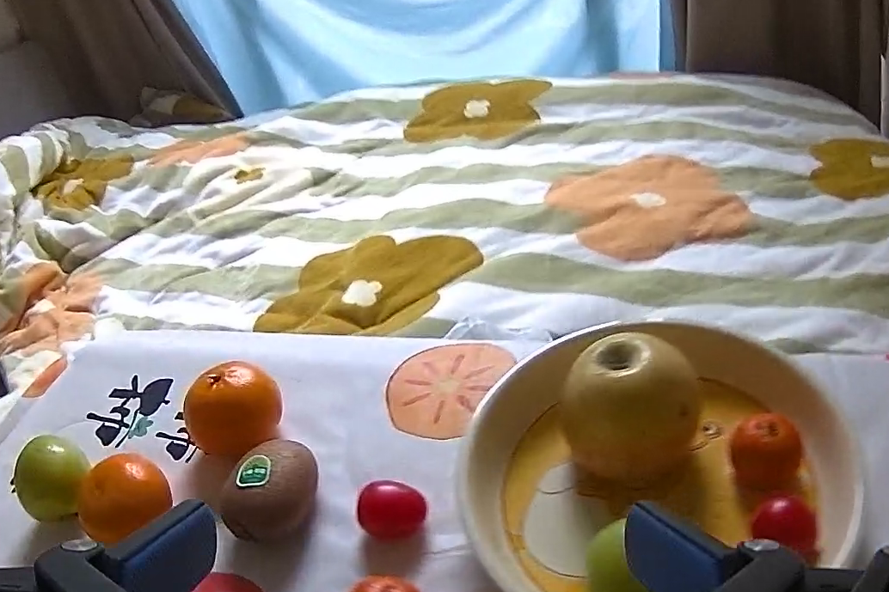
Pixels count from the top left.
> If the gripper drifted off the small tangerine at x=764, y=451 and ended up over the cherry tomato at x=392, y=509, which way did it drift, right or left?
left
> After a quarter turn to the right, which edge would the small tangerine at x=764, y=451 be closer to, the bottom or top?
bottom
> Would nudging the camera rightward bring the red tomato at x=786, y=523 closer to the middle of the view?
yes
